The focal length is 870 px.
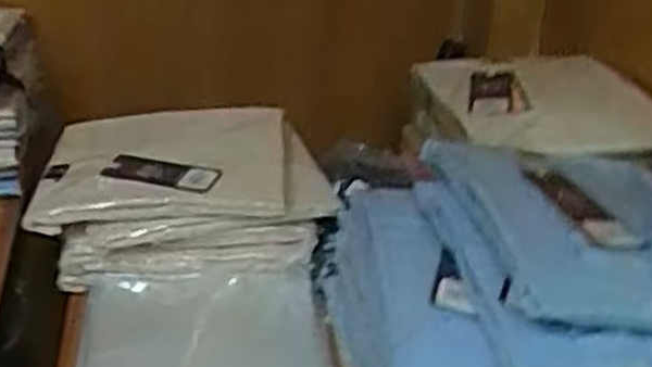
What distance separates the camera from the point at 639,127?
94.0 cm

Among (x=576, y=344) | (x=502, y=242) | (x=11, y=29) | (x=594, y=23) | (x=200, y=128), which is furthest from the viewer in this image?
(x=594, y=23)

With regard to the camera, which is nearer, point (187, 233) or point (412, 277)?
point (412, 277)

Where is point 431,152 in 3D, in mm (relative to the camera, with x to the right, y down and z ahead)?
(95, -28, 787)

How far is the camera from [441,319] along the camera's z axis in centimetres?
63.3

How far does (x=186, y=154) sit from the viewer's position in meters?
0.89

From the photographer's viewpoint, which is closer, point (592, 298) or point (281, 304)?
point (592, 298)

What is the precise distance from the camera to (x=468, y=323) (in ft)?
2.05

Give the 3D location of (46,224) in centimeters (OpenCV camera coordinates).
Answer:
(-27.7, 4.0, 84.3)

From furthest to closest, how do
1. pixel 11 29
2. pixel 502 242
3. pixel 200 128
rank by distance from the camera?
pixel 11 29 > pixel 200 128 > pixel 502 242

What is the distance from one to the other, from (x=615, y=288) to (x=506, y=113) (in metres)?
0.32

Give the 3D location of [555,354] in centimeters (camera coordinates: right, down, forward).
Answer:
(15.3, 11.4, 58.7)

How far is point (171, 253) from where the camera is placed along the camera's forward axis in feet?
2.82

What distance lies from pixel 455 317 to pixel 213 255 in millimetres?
329

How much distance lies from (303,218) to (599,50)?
1.931 ft

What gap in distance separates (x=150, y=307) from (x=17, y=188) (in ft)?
1.06

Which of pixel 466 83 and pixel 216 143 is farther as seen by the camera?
pixel 466 83

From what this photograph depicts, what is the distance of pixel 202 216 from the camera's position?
0.85 metres

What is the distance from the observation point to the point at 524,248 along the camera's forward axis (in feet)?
2.15

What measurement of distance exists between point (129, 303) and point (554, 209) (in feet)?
1.30

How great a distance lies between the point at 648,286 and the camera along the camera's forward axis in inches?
24.75

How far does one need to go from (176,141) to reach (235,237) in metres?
0.12

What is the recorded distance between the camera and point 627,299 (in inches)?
24.21
